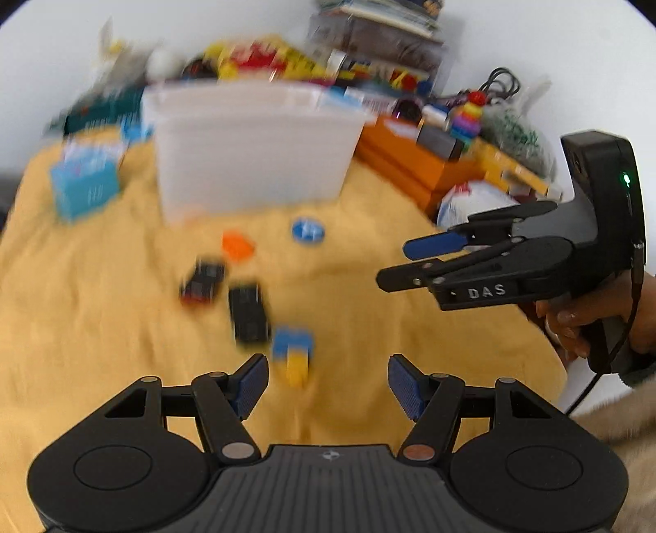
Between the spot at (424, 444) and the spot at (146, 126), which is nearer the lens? the spot at (424, 444)
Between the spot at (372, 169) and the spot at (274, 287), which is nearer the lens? the spot at (274, 287)
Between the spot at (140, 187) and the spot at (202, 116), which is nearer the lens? the spot at (202, 116)
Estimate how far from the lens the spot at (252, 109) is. roughly 24.0 centimeters
